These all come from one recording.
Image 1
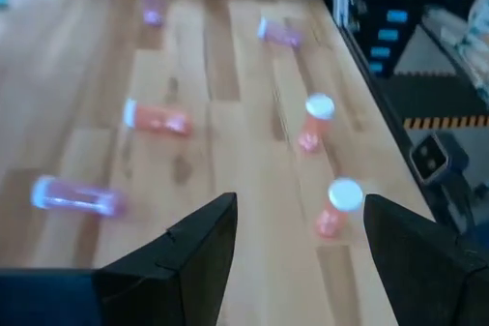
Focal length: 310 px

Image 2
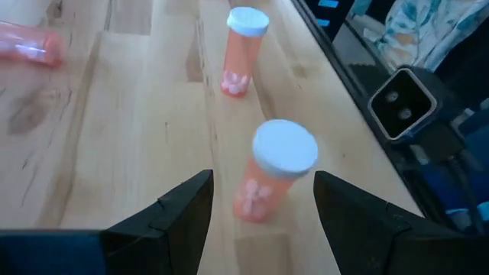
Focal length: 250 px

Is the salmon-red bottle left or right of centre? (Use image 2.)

Left.

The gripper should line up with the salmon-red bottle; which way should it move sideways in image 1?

Right.

